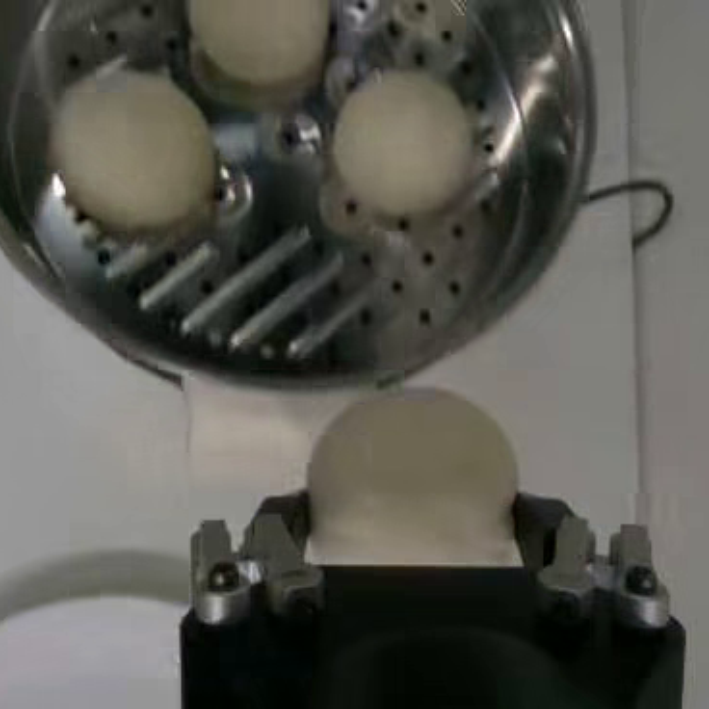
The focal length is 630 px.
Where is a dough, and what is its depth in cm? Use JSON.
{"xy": [131, 151], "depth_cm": 28.9}
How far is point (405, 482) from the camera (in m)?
0.222
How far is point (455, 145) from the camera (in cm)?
32.7
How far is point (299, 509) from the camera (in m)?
0.220
